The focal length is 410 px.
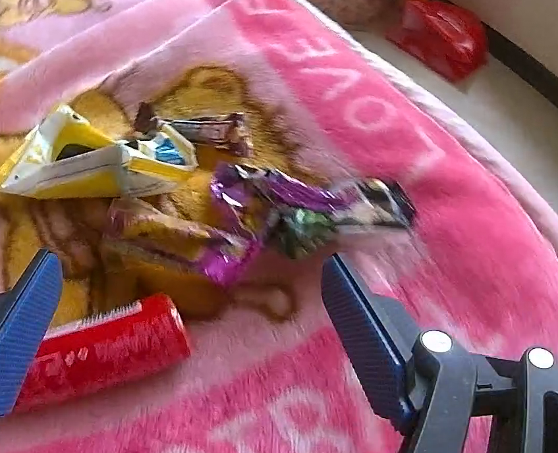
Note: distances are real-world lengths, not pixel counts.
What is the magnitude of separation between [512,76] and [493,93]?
177 mm

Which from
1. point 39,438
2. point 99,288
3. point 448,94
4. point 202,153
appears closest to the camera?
point 39,438

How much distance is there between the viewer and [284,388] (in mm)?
171

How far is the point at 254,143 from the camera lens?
25.3cm

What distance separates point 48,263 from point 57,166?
0.379 ft

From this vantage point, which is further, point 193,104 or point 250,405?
point 193,104

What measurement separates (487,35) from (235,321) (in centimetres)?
152.0

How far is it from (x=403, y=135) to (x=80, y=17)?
342 mm

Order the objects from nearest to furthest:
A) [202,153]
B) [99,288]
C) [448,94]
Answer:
[99,288]
[202,153]
[448,94]

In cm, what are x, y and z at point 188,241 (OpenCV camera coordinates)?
(-4.0, 0.7, 17.8)

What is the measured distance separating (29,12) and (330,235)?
431mm

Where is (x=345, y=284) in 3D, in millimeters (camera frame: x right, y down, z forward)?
(19, 16, 113)

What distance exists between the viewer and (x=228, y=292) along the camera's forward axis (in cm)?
19.5

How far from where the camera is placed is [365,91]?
11.07 inches

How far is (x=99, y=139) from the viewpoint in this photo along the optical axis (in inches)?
7.97

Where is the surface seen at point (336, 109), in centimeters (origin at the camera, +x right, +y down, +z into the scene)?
(4.1, -7.8, 26.8)

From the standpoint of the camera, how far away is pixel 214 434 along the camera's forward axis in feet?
0.511

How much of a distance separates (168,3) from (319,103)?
191 mm

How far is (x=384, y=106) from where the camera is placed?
0.901ft

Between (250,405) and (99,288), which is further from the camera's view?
(99,288)

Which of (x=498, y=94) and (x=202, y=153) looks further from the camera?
(x=498, y=94)

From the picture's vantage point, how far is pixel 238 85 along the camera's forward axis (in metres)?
0.270

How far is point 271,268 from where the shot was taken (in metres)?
0.204
